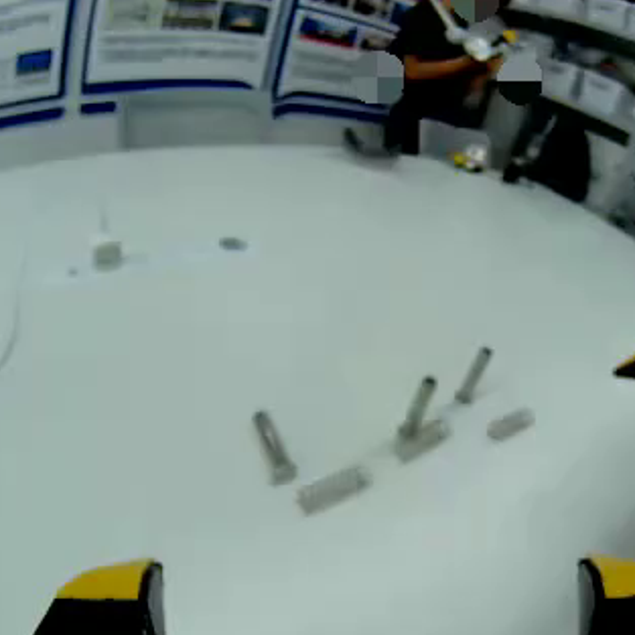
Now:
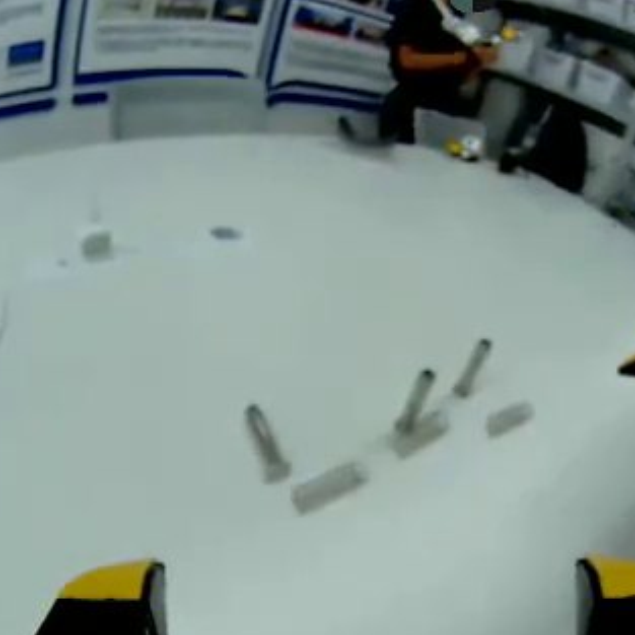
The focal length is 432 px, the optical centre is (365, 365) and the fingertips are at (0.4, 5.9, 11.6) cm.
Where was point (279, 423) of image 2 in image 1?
[285, 428]
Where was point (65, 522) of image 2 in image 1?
[74, 522]
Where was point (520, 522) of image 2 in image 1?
[521, 524]
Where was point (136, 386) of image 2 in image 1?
[146, 391]
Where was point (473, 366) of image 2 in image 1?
[475, 373]
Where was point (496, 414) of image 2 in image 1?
[497, 420]
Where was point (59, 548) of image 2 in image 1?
[64, 546]
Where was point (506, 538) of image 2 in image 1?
[507, 540]
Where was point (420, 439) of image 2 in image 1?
[423, 444]
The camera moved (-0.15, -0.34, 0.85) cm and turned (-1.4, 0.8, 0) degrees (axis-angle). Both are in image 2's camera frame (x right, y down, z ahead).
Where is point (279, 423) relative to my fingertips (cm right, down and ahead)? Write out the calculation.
In image 1: (285, 428)
Lens distortion: small
With the camera's turn undone = (285, 428) rotated by (1.4, -0.8, 0) degrees = (279, 417)
Parallax in y = 417 − 423 = -6 px, too small to triangulate
Depth by eye ≈ 30.8 cm
Right of the camera ≈ -6.2 cm
Down from the camera ≈ 4.3 cm
From the fingertips = (right, down, depth) − fingertips = (-6.2, 4.3, 30.8) − (0.4, 5.9, 11.6) = (-6.6, -1.6, 19.2) cm
Between the fingers? no
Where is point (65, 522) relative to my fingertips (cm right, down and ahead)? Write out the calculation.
In image 1: (74, 522)
Lens distortion: too large to triangulate
Depth by eye ≈ 20.1 cm
Right of the camera ≈ -18.0 cm
Down from the camera ≈ 9.5 cm
From the fingertips = (right, down, depth) − fingertips = (-18.0, 9.5, 20.1) − (0.4, 5.9, 11.6) = (-18.4, 3.6, 8.5) cm
Between the fingers? no
